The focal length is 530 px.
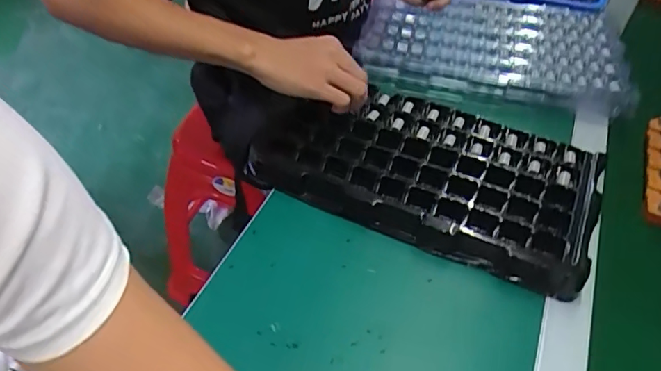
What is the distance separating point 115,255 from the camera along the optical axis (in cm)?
23.8

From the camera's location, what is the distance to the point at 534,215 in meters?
0.536

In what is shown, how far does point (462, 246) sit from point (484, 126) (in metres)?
0.181

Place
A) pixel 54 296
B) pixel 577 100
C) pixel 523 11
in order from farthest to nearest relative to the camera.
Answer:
pixel 523 11 → pixel 577 100 → pixel 54 296

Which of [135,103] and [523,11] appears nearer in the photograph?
[523,11]

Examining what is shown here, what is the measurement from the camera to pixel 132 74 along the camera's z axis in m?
1.497

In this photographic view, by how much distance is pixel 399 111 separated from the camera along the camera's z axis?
640 mm

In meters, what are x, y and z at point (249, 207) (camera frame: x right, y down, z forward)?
(-0.139, 0.038, 0.902)

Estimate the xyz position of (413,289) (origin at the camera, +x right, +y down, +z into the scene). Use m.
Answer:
(0.078, 0.098, 0.495)

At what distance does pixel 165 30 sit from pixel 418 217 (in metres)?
0.328

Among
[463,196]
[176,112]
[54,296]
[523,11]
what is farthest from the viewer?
[176,112]

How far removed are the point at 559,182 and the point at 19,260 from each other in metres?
0.526

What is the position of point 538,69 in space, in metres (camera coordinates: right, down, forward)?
(0.272, -0.152, 0.696)

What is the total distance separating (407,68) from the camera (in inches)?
27.40

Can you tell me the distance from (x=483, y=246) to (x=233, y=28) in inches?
13.49

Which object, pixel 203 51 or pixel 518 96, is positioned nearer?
pixel 203 51

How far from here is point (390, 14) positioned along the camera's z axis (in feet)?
2.599

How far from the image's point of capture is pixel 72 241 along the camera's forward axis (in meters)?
0.215

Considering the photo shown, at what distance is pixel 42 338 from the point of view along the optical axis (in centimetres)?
21.5

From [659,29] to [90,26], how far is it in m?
0.956

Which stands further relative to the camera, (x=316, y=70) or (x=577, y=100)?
(x=577, y=100)

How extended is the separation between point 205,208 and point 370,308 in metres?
0.974

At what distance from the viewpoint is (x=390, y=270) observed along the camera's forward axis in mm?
509
